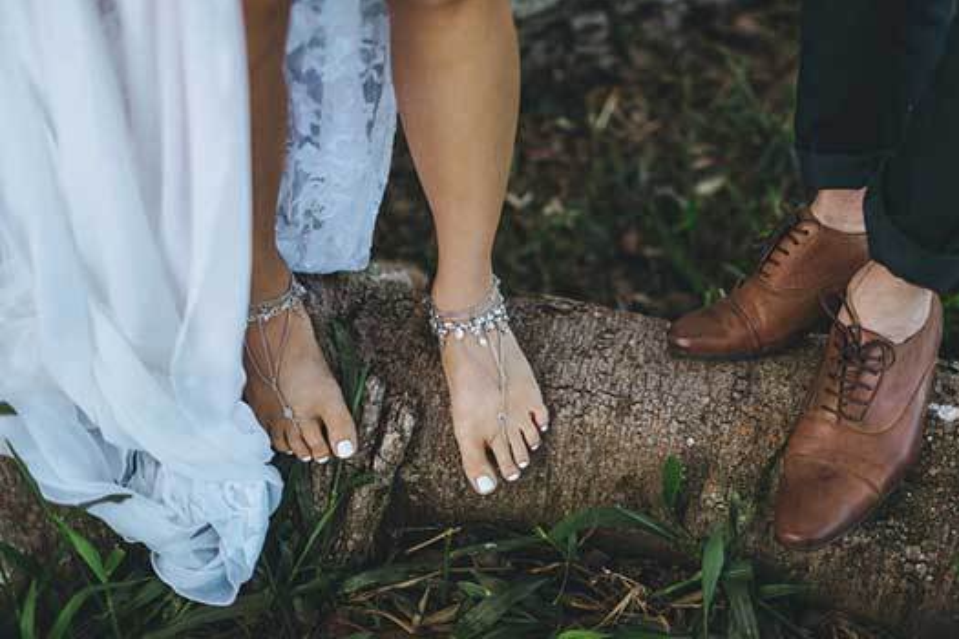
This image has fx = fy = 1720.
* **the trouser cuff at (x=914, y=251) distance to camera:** 146.6 cm
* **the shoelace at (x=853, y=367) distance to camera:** 156.0 cm
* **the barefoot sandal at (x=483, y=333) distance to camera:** 163.8 cm
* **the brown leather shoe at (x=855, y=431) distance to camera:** 155.1 cm
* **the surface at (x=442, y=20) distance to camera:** 143.6 cm
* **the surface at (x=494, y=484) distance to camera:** 163.2 cm
